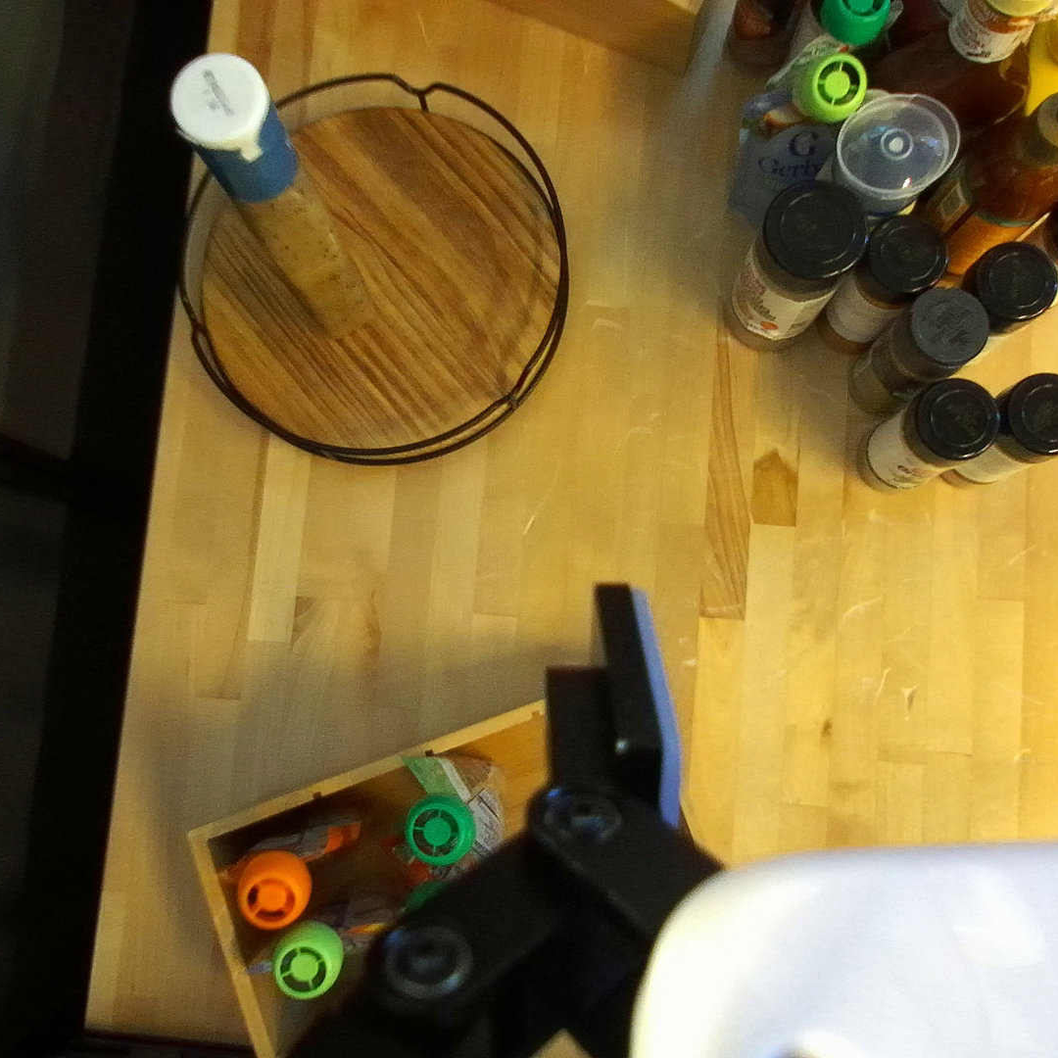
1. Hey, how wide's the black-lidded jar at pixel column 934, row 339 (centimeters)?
4.1 centimeters.
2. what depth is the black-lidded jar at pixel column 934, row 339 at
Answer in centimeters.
54.0 centimeters.
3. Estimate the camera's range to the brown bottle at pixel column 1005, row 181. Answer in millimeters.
547 millimeters.
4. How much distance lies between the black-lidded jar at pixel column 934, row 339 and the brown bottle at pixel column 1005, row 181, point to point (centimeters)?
9.5 centimeters.
